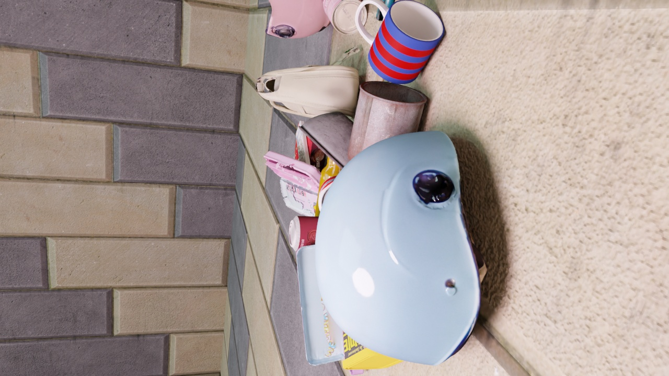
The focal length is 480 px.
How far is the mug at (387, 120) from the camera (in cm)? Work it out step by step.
Edge pixels: (348, 157), (427, 97)
Real size ≈ 13.8 cm
Apparent size = sqrt((427 - 348)^2 + (157 - 97)^2) = 99 px
Depth = focal length * real size / apparent size = 480 * 13.8 / 99 = 66.9 cm
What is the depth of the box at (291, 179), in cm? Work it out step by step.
Edge pixels: (267, 151), (315, 215)
Real size ≈ 17.5 cm
Apparent size = sqrt((315 - 267)^2 + (215 - 151)^2) = 80 px
Depth = focal length * real size / apparent size = 480 * 17.5 / 80 = 105.0 cm
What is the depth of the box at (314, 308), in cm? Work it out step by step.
Edge pixels: (314, 245), (326, 364)
Real size ≈ 20.1 cm
Apparent size = sqrt((326 - 314)^2 + (364 - 245)^2) = 120 px
Depth = focal length * real size / apparent size = 480 * 20.1 / 120 = 80.4 cm
